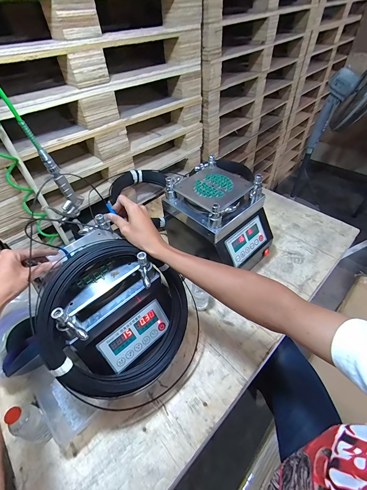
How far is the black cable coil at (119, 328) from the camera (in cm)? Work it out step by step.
Edge pixels: (110, 239), (110, 398)
True size ≈ 33.2 cm
Apparent size = 398 - 239 = 159 px
Focal length ≈ 230 px
Depth = focal length * true size / apparent size = 230 * 33.2 / 159 = 48.0 cm
